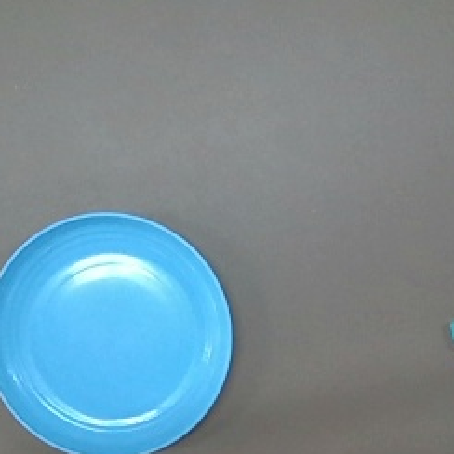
Find the true width of the blue plate near (108, 319). Report lengths in inches. approx. 8 inches
